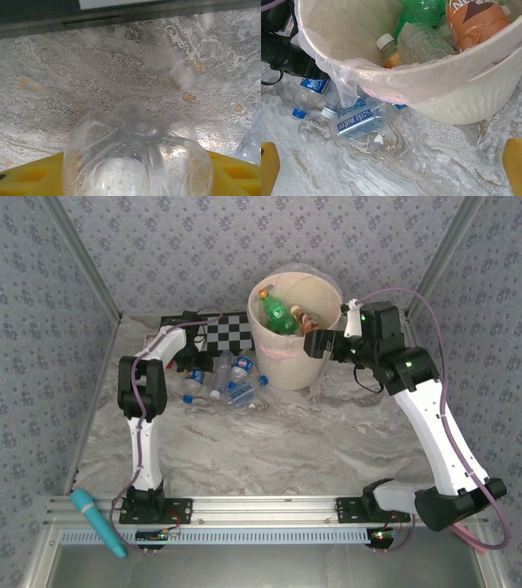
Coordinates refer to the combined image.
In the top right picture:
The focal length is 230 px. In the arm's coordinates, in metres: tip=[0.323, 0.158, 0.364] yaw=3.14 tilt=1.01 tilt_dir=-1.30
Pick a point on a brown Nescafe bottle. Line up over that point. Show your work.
Brown Nescafe bottle: at (470, 6)
Going straight down, the gripper lands at: (475, 181)
Offset right in the image ≈ 0.047 m, after correcting for the viewing angle (in raw pixels, the point is left of the landing spot)
Offset up in the image ≈ 0.152 m
Image right, in the arm's axes = (cos(yaw), sin(yaw)) = (cos(3.14), sin(3.14)) = (-1.000, 0.002)
Image up, in the arm's axes = (-sin(yaw), cos(yaw)) = (-0.002, -1.000)
Move = offset right × image right + offset up × image up = 0.047 × (-1.000, 0.002) + 0.152 × (-0.002, -1.000) = (-0.047, -0.152) m
Target = tip + move = (0.323, 0.158) + (-0.047, -0.152) = (0.276, 0.006) m
Distance to move = √((-0.047)² + (-0.152)²) = 0.159 m
Already lined up (within 0.02 m)? 0.159 ≥ 0.02, so no
